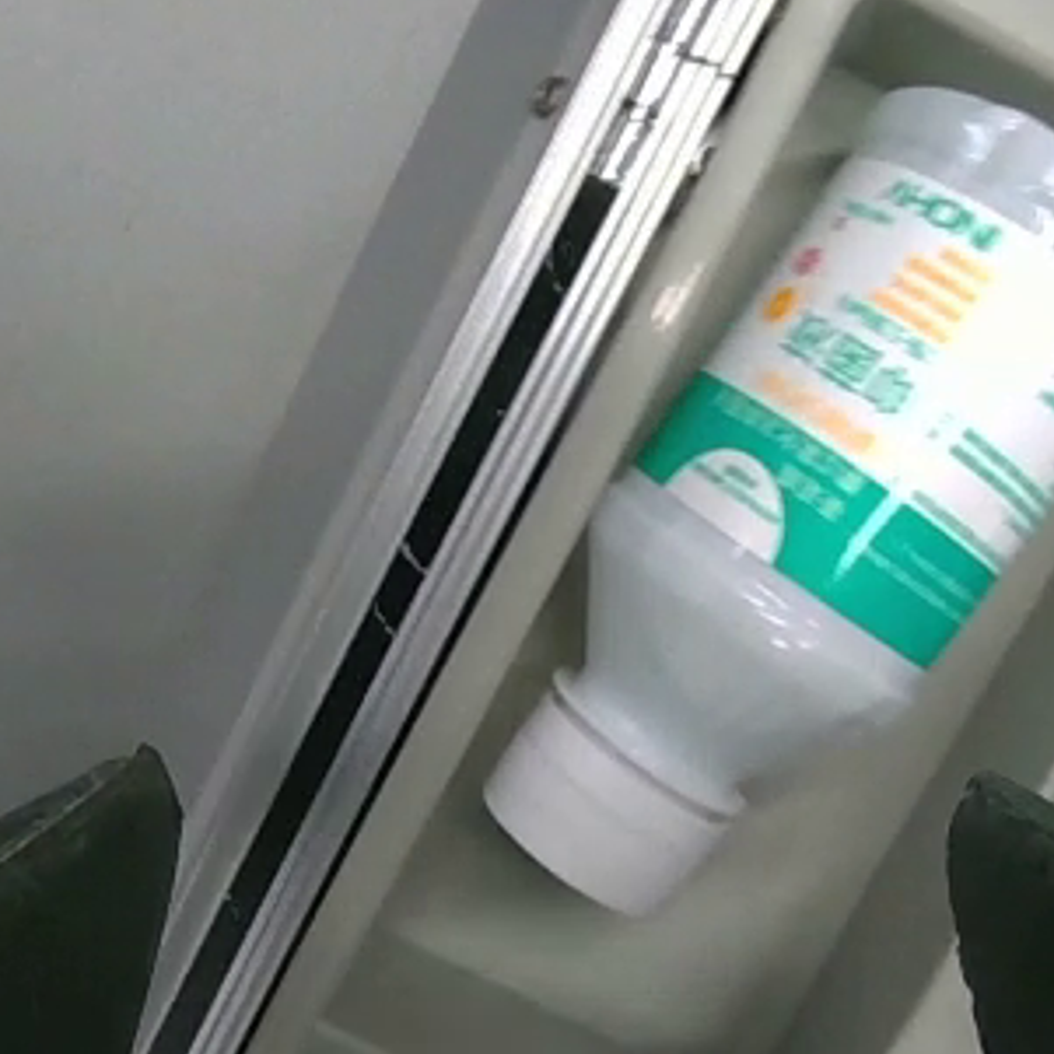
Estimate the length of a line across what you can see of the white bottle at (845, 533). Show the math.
True span: about 4.2 cm
Edges: (677, 403), (962, 624)
Span in pixels = sqrt((962 - 677)^2 + (624 - 403)^2) = 361 px
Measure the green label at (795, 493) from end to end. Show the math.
True span: about 4.2 cm
Edges: (673, 408), (969, 615)
Span in pixels = sqrt((969 - 673)^2 + (615 - 408)^2) = 361 px
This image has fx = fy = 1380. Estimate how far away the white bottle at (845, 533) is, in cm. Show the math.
Depth = focal length * true span / span in pixels = 1380 * 4.2 / 361 = 16.1 cm
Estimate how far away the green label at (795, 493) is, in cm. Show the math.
Depth = focal length * true span / span in pixels = 1380 * 4.2 / 361 = 16.1 cm
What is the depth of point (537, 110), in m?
0.15
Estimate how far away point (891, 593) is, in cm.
15.3
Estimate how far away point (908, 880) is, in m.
0.19
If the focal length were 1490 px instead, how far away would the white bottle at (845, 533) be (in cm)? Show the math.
Depth = focal length * true span / span in pixels = 1490 * 4.2 / 361 = 17.3 cm
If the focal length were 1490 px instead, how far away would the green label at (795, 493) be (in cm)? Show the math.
Depth = focal length * true span / span in pixels = 1490 * 4.2 / 361 = 17.3 cm
